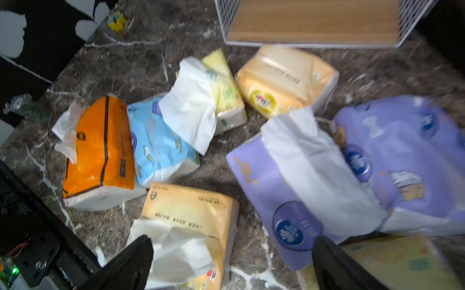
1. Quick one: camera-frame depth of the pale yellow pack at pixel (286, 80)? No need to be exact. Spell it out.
two hundred twenty-six millimetres
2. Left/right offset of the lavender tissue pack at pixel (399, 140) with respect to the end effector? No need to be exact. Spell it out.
one hundred seventy-five millimetres to the right
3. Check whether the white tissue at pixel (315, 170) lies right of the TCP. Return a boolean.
true
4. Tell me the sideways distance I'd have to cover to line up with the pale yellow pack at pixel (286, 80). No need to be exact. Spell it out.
seventy-six millimetres to the right
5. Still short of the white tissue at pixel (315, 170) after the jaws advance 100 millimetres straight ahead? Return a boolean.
false
